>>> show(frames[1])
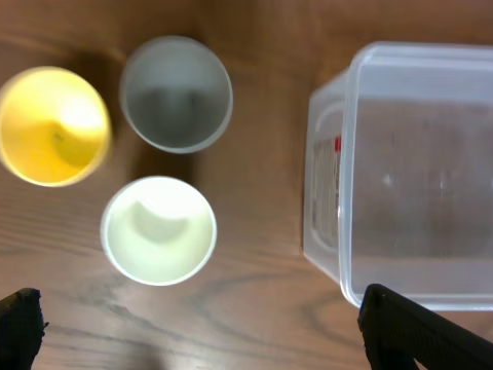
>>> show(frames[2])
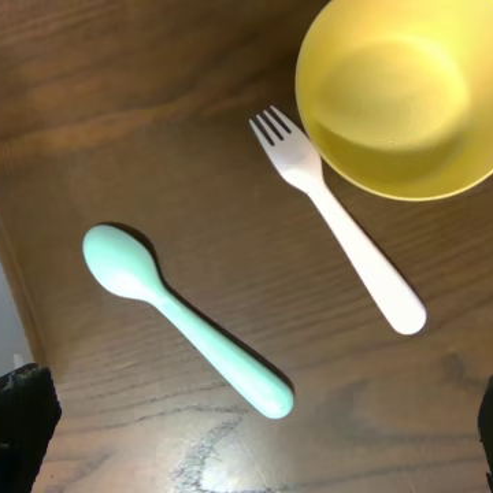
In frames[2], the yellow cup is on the right.
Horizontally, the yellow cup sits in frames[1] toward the left.
